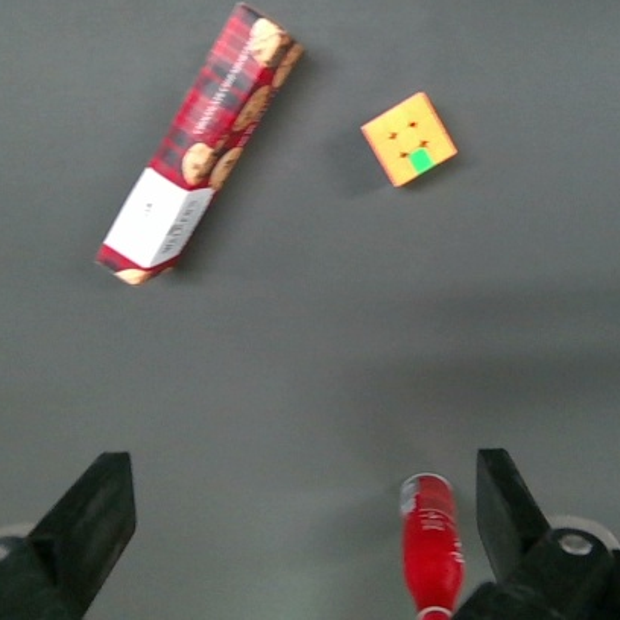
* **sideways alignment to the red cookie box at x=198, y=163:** 0.10 metres left
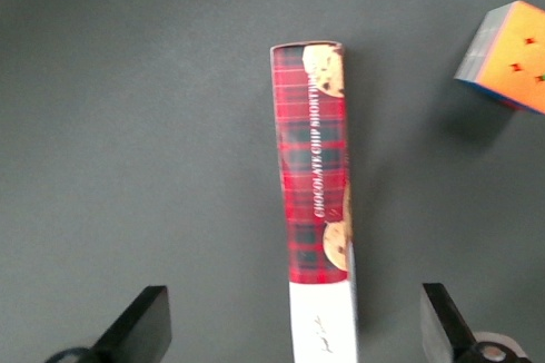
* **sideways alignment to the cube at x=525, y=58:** 0.14 metres right
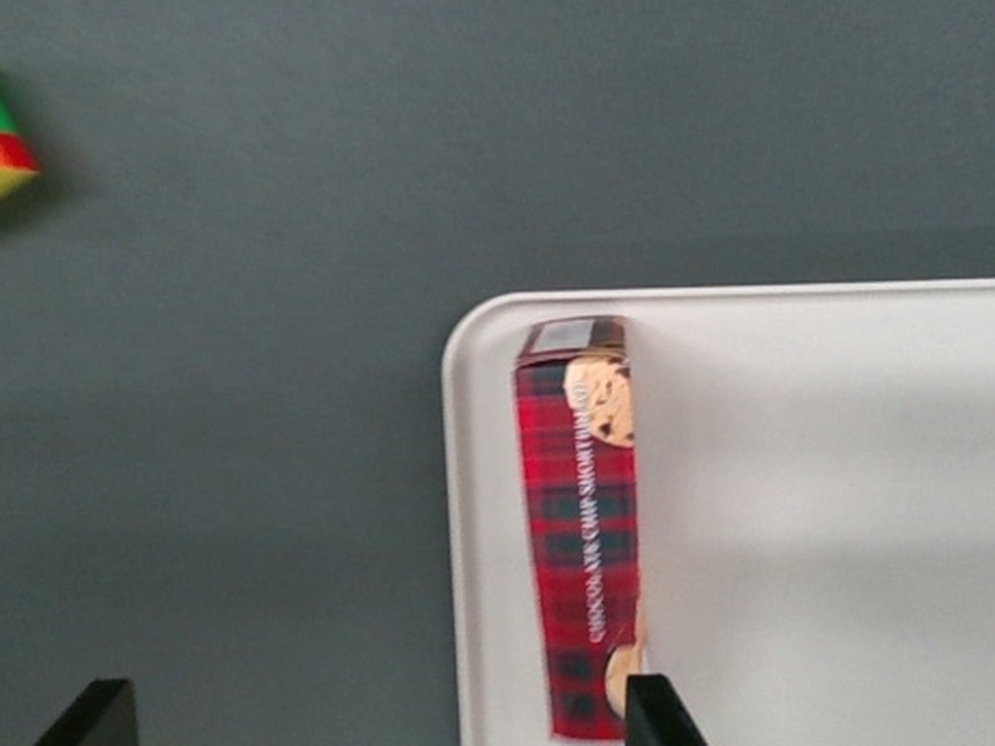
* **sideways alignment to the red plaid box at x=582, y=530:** 0.06 metres right
